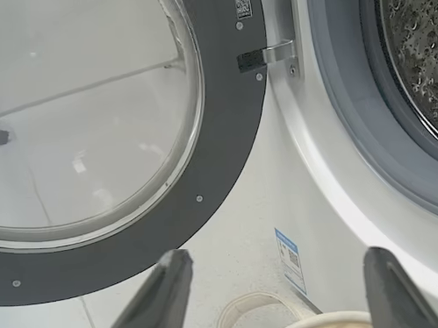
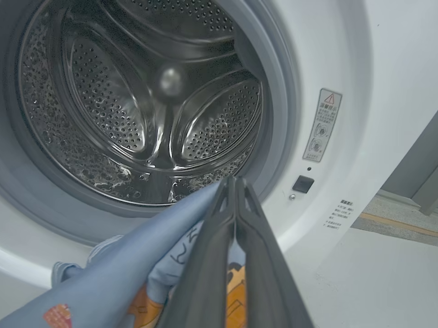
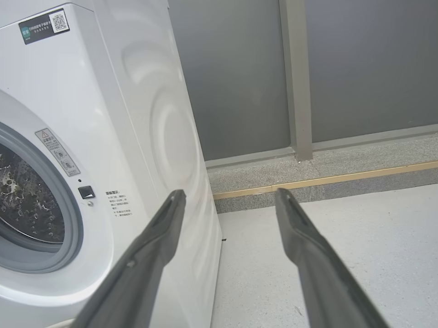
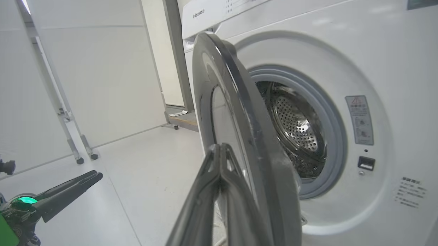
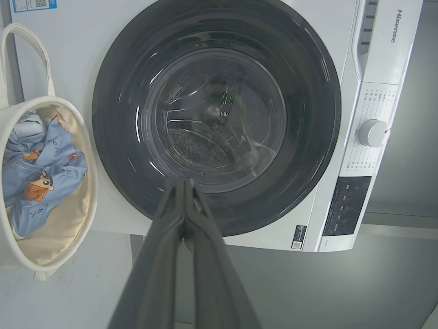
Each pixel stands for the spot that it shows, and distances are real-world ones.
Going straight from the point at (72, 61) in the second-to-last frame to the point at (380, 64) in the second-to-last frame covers 2065 millimetres.
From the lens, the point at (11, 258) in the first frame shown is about 484 millimetres away.
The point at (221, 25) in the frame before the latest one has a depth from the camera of 438 millimetres.
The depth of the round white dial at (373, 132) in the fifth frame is 481 millimetres.
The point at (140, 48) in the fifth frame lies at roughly 432 millimetres from the camera.
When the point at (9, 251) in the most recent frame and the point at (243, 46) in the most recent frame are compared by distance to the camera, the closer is the point at (9, 251) in the most recent frame.
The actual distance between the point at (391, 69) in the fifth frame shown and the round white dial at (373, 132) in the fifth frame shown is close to 124 millimetres.
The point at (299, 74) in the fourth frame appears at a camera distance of 350 millimetres.
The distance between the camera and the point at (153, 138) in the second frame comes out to 659 millimetres.
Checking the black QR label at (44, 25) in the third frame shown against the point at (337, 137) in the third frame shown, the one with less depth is the black QR label at (44, 25) in the third frame shown.
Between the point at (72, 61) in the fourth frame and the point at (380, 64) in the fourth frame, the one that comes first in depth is the point at (380, 64) in the fourth frame.
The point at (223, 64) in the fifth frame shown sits 486 millimetres from the camera.
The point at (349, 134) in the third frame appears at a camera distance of 1334 millimetres.
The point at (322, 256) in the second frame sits 333 millimetres from the camera.
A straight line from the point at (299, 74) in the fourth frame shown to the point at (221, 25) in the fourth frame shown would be 223 millimetres long.
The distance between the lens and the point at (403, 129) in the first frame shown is 473 millimetres.
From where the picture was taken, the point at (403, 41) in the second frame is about 193 millimetres away.
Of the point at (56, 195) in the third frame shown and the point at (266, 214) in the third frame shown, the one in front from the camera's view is the point at (56, 195) in the third frame shown.
